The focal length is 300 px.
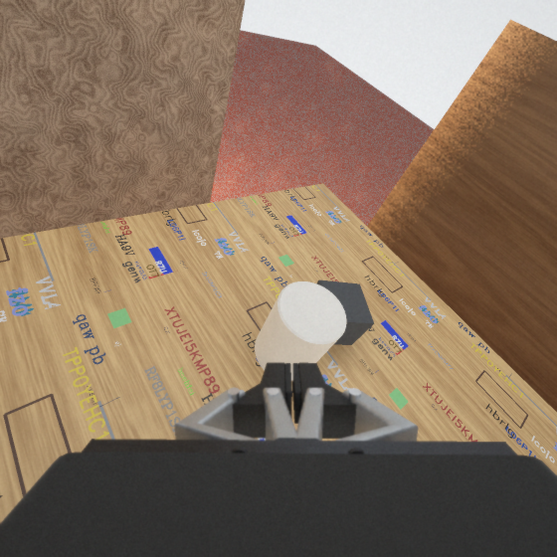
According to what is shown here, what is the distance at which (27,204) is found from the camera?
548 millimetres

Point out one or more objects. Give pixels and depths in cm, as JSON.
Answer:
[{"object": "block", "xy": [352, 308], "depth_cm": 26.6}, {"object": "cylinder", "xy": [300, 325], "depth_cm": 20.7}]

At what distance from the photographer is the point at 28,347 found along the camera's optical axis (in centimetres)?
21.0

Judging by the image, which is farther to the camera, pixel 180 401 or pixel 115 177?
pixel 115 177

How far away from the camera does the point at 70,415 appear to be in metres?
0.193

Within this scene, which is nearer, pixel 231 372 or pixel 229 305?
pixel 231 372

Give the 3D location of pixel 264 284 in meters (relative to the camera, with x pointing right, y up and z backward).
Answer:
(-0.015, -0.007, -0.310)

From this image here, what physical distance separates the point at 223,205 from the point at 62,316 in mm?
207

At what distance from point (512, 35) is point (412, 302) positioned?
457 millimetres

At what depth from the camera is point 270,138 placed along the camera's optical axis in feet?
8.194

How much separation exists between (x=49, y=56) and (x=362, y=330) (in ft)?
1.796

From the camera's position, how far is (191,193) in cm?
75.1

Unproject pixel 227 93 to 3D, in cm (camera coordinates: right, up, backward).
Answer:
(-10.3, 37.1, -61.1)

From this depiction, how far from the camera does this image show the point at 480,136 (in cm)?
53.2

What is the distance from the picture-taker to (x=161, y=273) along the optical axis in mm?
281

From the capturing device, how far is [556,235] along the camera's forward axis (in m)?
0.493

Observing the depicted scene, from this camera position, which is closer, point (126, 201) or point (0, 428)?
point (0, 428)

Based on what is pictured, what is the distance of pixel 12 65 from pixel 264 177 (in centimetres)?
176.6
